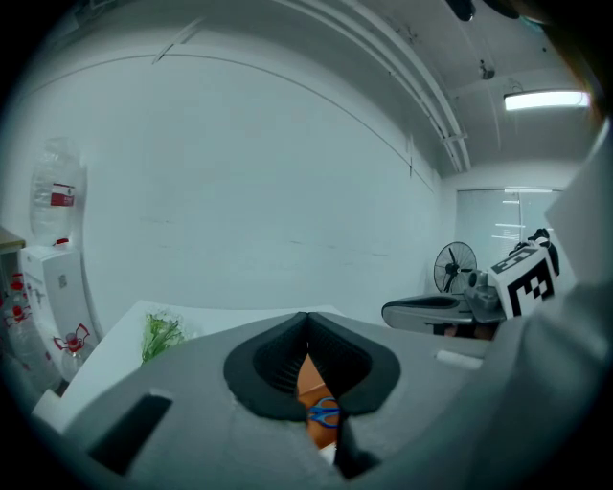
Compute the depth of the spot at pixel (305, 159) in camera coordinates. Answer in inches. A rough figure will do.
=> About 31in.
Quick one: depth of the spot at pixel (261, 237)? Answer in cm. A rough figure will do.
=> About 73cm.
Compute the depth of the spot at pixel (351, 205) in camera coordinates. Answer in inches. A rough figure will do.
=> About 39in.
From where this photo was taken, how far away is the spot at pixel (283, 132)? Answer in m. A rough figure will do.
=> About 0.71m.
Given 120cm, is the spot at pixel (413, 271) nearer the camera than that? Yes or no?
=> No.
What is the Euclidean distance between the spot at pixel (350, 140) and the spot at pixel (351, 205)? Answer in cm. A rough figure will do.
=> About 51cm.
